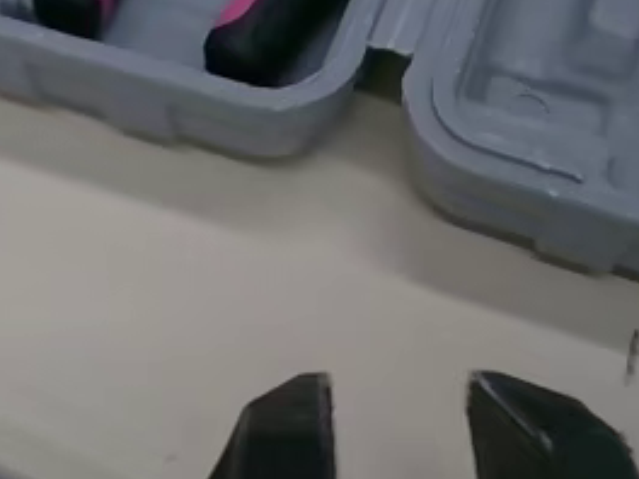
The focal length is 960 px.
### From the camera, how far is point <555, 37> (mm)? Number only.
171

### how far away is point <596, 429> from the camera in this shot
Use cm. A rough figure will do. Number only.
8

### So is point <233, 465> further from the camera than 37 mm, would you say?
Yes.

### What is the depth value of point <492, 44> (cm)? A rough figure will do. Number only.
17

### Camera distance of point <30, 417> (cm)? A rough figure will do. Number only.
14

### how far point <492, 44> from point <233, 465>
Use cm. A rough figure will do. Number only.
11

